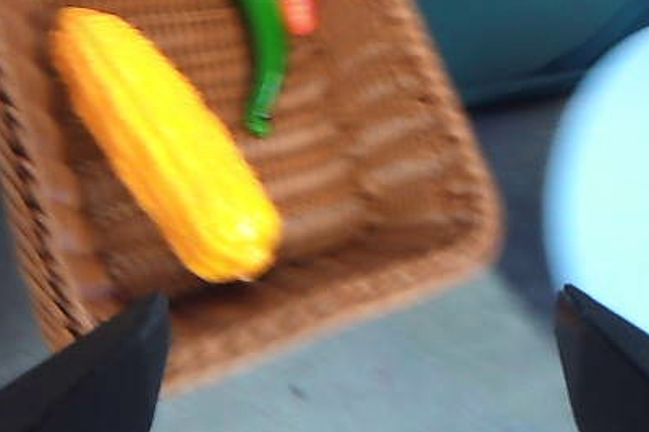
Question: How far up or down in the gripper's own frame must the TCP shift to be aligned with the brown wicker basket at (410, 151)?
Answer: down: 0.063m

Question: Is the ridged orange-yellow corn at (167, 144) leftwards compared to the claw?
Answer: yes

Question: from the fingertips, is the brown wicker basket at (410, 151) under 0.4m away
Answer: yes

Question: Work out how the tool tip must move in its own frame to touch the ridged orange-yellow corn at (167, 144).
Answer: left: 0.080m, down: 0.036m, forward: 0.169m

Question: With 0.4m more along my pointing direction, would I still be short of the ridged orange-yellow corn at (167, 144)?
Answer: no

